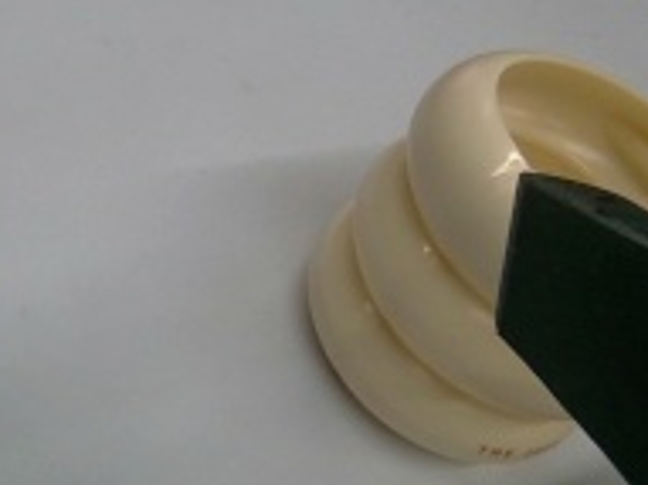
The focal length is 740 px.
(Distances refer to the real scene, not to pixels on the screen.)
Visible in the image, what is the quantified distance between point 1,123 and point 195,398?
121 mm

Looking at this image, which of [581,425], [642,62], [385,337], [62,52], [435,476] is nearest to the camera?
[581,425]

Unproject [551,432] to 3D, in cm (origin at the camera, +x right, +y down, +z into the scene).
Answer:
(6.6, 5.7, 23.9)

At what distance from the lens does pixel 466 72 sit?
0.705 feet

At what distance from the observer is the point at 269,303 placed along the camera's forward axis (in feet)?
0.847

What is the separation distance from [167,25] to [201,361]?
17.0 centimetres

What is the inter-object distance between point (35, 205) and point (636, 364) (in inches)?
7.78

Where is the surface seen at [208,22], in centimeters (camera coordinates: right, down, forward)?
(-5.5, -10.5, 34.2)

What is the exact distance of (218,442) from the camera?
0.714 feet

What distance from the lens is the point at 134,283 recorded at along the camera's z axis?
0.237 meters

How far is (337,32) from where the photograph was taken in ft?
1.264

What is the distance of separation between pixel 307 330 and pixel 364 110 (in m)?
0.136

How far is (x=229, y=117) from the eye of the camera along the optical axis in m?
0.308

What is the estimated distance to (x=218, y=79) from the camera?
0.319 m

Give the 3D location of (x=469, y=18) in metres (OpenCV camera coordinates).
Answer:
(0.085, -0.134, 0.457)

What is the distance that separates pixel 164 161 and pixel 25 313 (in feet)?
0.288

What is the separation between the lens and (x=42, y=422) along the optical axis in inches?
7.69

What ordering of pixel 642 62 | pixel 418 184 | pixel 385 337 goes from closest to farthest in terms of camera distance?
1. pixel 418 184
2. pixel 385 337
3. pixel 642 62

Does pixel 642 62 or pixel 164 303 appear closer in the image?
pixel 164 303

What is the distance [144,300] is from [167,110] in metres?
0.093

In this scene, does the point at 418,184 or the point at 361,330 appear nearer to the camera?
the point at 418,184

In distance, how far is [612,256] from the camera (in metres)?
0.093

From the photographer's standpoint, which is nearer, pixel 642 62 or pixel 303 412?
pixel 303 412
